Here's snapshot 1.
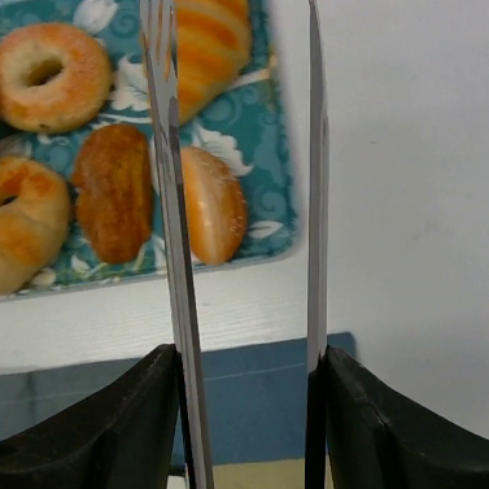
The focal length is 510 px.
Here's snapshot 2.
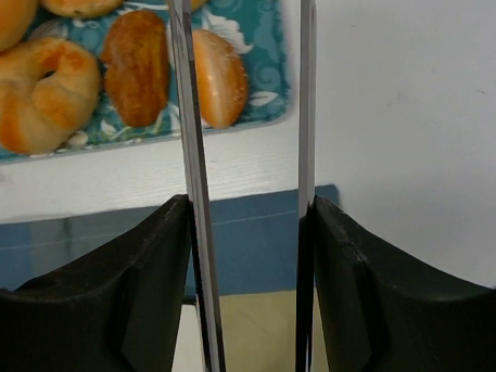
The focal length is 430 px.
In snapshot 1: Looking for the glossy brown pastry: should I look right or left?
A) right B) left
B
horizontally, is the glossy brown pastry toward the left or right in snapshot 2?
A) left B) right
A
